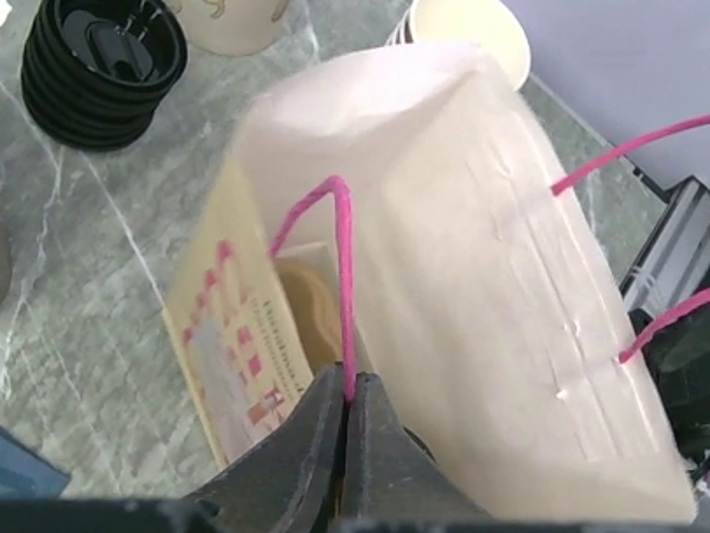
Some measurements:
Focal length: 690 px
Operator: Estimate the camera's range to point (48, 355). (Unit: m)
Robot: ~0.450 meters
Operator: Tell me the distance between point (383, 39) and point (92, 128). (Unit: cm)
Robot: ~29.7 centimeters
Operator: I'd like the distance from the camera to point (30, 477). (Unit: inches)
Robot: ~16.2 inches
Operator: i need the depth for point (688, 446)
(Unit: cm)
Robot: ~46.5 centimeters
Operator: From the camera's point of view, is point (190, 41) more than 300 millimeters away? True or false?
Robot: true
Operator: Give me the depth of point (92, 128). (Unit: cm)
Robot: ~47.5 centimeters
